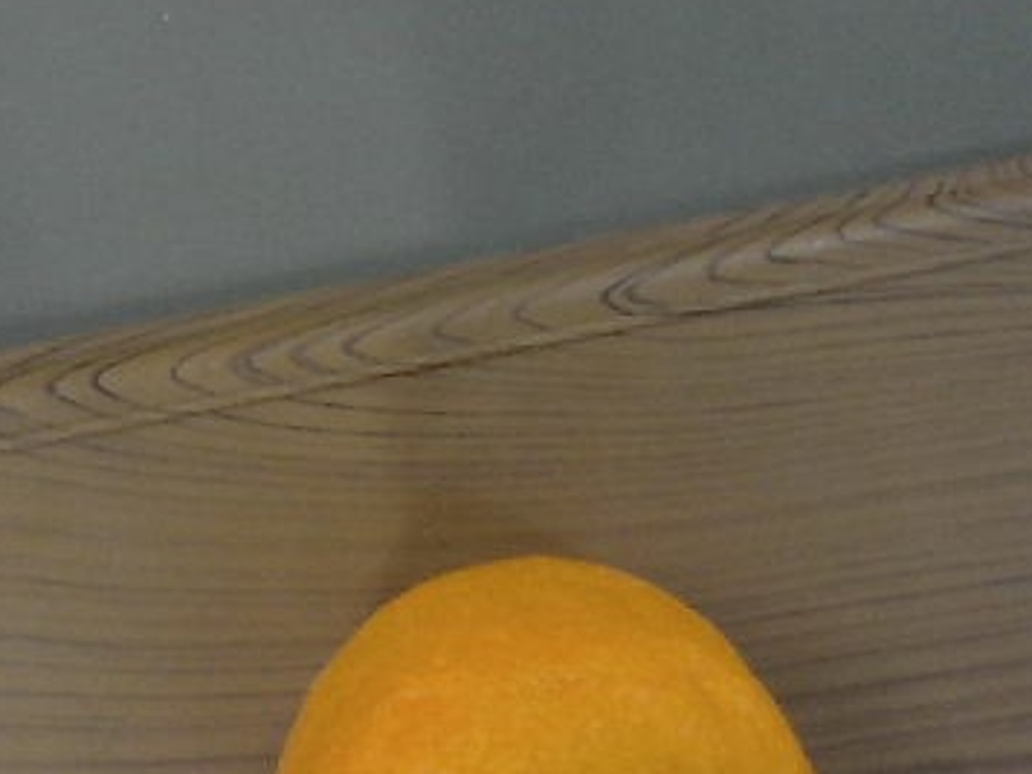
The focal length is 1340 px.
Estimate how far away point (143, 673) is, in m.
0.202
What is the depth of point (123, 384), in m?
0.204
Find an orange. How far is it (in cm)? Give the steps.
Location: (531, 723)
Edge pixels: (297, 723), (787, 723)
Size in pixels = 787 - 297 = 490 px
Physical size ≈ 6.3 cm
Depth = focal length · physical size / size in pixels = 1340 · 6.3 / 490 = 17.2 cm
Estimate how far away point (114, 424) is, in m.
0.204
